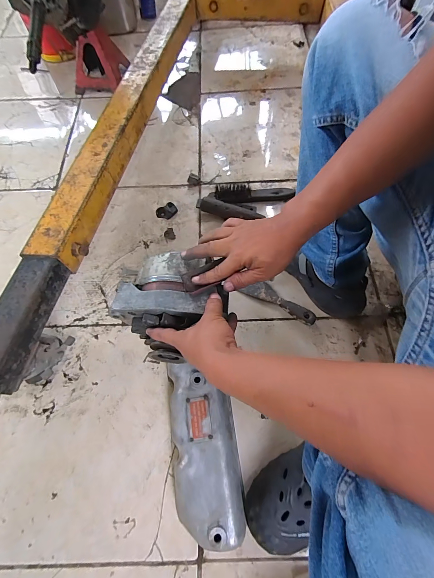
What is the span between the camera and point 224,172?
31.27 inches

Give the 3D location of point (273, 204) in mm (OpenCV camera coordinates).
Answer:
(151, -227, 742)

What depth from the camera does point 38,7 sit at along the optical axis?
61.0 cm

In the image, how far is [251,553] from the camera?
46.0 cm

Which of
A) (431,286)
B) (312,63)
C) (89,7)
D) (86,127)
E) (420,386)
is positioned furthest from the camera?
(86,127)

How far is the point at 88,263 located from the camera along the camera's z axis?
0.676m

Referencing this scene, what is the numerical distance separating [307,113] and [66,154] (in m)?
0.740

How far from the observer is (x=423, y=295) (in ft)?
1.004

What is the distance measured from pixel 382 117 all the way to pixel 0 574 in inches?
32.52

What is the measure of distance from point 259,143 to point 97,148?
1.577ft

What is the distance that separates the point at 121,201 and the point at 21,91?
653mm

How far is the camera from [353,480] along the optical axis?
19.4cm

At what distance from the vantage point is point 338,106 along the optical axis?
1.167ft

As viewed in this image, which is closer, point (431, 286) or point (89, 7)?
point (431, 286)

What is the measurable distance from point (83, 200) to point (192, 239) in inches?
10.42

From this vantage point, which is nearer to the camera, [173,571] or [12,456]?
[173,571]

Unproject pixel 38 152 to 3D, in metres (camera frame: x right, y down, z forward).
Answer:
(-0.538, -0.410, 0.831)

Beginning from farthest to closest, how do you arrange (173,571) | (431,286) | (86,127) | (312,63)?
(86,127), (173,571), (312,63), (431,286)

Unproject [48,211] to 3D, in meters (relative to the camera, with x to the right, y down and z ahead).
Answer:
(-0.326, -0.151, 0.536)

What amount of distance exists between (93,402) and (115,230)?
1.363ft

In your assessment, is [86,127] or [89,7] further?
[86,127]

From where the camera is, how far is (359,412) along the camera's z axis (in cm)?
17.5

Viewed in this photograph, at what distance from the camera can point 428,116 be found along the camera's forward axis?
25.4 centimetres
